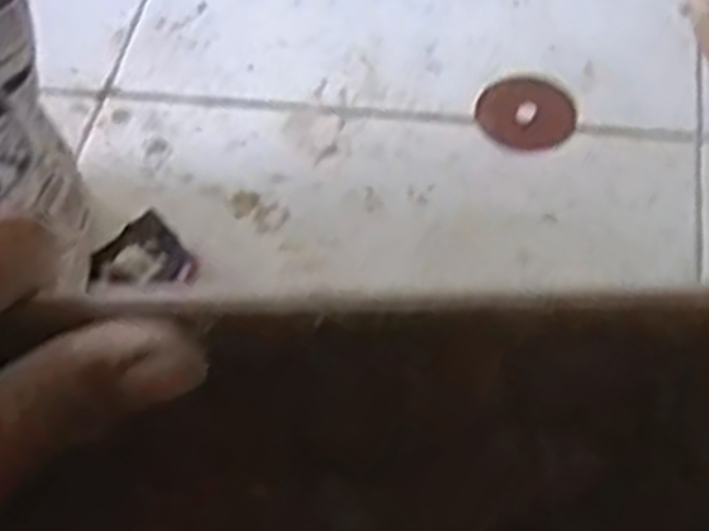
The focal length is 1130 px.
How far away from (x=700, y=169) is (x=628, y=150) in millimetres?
61

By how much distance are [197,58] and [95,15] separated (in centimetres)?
10.8

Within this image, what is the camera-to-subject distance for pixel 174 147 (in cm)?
95.7

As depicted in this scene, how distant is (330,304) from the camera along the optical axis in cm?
26.1

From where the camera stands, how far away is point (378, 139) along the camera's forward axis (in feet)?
3.070

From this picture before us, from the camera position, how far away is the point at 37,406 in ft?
0.858

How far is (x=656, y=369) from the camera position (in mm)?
264

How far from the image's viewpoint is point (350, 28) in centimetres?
100.5

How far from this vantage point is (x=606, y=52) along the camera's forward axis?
3.159ft

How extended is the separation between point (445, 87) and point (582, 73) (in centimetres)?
12.0

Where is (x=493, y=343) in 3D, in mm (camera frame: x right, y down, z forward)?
(33, 18, 265)

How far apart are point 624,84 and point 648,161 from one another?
0.287 feet

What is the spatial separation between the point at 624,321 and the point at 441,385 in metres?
0.052

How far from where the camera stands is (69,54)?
3.365ft

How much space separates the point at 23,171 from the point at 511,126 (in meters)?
0.404

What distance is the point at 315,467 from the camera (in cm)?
32.5

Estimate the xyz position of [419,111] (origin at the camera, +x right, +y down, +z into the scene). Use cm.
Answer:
(5.5, -12.9, 94.6)

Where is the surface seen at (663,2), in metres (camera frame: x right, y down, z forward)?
(0.281, -0.240, 0.992)
